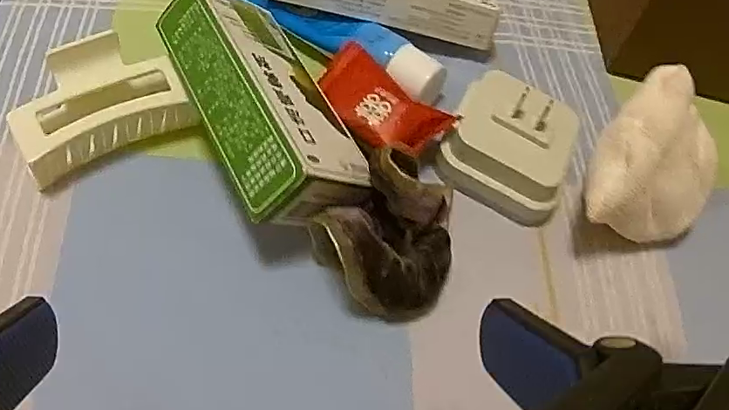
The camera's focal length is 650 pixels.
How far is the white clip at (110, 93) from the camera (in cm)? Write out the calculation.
Real span ≈ 8.0 cm
Edge pixels: (10, 136), (172, 67)
Span in pixels = sqrt((172 - 10)^2 + (136 - 67)^2) = 176 px
Distance from the camera = focal length * real span / span in pixels = 650 * 8.0 / 176 = 29.5 cm
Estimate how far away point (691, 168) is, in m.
0.27
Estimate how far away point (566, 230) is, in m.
0.29
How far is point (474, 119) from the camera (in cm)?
29.2
